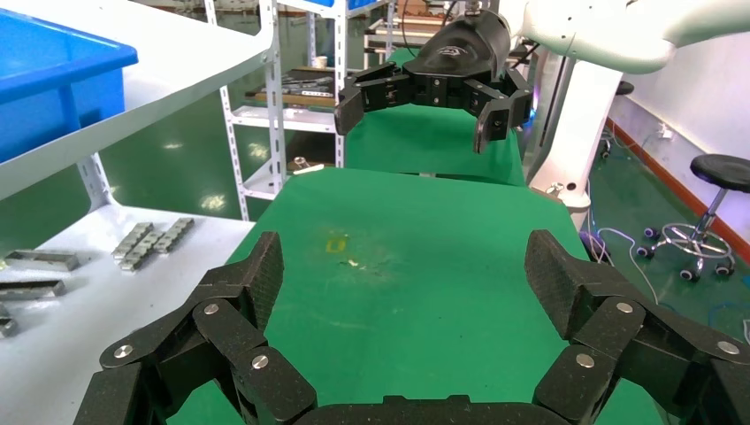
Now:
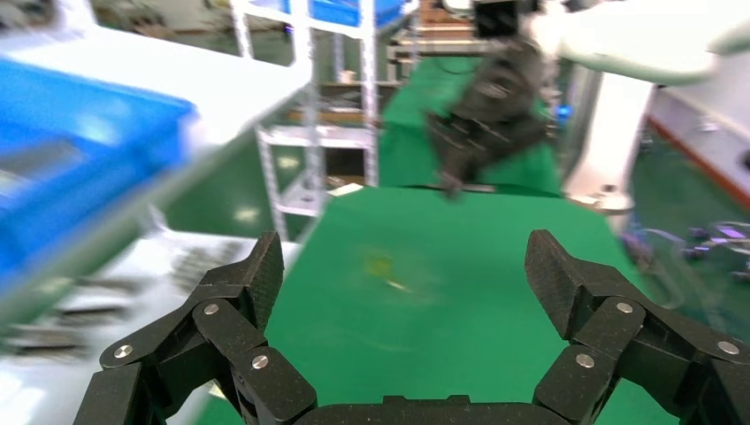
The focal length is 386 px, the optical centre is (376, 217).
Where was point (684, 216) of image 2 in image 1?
[639, 217]
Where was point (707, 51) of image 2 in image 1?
[664, 39]
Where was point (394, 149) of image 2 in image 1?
[362, 134]
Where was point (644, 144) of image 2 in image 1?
[604, 147]
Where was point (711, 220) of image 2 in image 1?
[665, 221]
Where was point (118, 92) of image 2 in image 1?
[48, 31]
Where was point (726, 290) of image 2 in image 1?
[670, 288]
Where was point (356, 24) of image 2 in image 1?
[330, 5]
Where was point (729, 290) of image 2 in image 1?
[672, 288]
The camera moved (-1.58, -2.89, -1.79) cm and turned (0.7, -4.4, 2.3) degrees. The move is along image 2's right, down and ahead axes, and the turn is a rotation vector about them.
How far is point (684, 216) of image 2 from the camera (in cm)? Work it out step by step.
In image 1: (639, 217)
Lens distortion: small
With the camera's turn undone = (639, 217) rotated by (-0.7, 4.4, -2.3) degrees = (685, 210)
Disparity in y = 210 − 216 = -6 px, too small to triangulate
Estimated depth ≈ 211.0 cm
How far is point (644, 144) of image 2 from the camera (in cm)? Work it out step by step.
In image 1: (604, 147)
Lens distortion: small
With the camera's turn undone = (604, 147) rotated by (-0.7, 4.4, -2.3) degrees = (642, 138)
Disparity in y = 138 − 144 = -6 px, too small to triangulate
Estimated depth ≈ 281.5 cm
